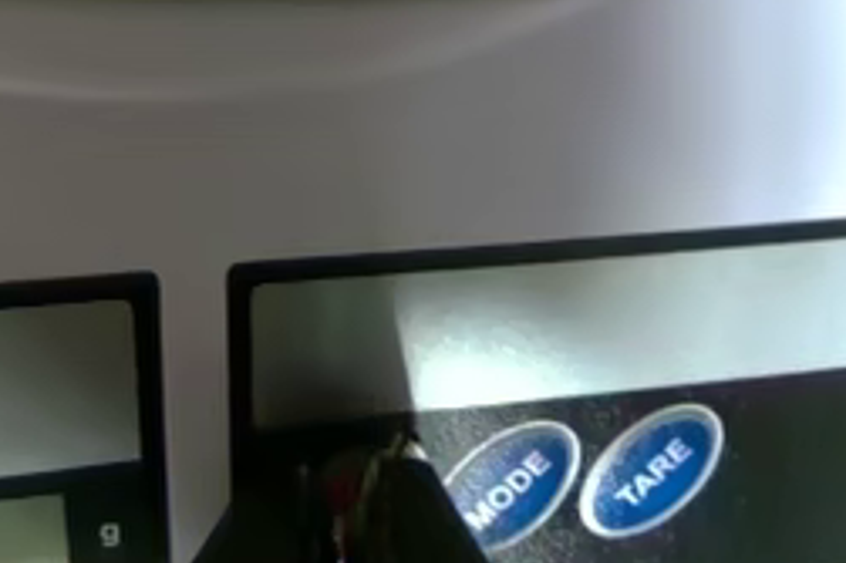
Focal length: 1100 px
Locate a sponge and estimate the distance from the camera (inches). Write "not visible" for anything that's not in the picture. not visible
What's the depth to the MODE button in inches? A rough figure will do. Write "not visible" for anything that's not in the picture. 4 inches
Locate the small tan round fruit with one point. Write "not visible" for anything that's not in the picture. not visible
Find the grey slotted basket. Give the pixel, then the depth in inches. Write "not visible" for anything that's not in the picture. not visible
